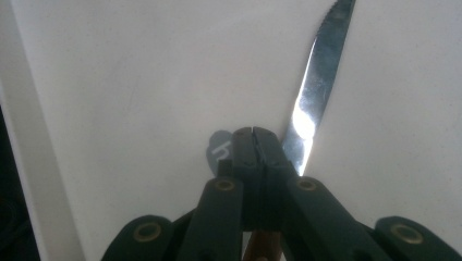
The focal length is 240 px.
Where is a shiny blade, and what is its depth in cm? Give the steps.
Pixel: (315, 82)
Endpoints: (302, 80), (331, 89)
Apparent size = sqrt((331 - 302)^2 + (89 - 80)^2) = 30 px
Real size: about 1.5 cm
Depth = focal length * real size / apparent size = 240 * 1.5 / 30 = 12.0 cm
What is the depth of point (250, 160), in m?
0.08
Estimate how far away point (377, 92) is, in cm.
12.0
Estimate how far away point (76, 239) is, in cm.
10.7
